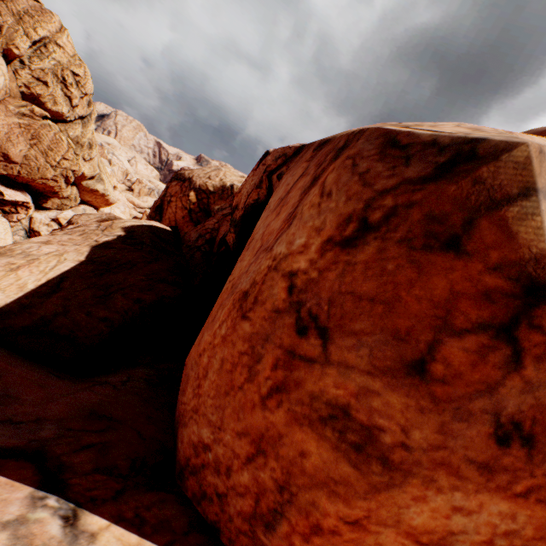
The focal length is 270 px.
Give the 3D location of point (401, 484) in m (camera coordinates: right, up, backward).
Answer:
(1.43, -2.36, -3.05)

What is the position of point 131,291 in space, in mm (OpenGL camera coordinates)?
(-6004, -780, -11609)

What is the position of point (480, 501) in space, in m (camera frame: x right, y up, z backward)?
(2.25, -2.47, -2.95)

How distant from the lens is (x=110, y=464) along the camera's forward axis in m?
5.16

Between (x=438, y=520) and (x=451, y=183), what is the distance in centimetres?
371

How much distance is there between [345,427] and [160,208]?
2393cm

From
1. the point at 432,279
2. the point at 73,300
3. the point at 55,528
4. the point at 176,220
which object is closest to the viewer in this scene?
the point at 432,279

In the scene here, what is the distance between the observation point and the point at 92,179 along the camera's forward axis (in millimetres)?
47000

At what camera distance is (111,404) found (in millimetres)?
7109

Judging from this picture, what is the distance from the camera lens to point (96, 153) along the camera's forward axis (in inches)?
1783

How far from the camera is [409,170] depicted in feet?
10.1

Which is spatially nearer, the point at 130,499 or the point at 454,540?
the point at 454,540

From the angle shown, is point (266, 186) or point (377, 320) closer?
point (377, 320)

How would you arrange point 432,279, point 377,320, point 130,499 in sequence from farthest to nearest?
1. point 130,499
2. point 377,320
3. point 432,279

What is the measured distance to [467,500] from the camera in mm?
2975

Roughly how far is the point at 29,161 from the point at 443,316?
167 feet

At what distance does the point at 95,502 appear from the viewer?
4.01 metres

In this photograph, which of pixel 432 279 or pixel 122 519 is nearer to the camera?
pixel 432 279

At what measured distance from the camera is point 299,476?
11.5ft

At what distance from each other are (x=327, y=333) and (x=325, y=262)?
90 centimetres

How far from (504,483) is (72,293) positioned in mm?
13201

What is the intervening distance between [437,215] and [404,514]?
3369mm

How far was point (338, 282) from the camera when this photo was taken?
11.0ft
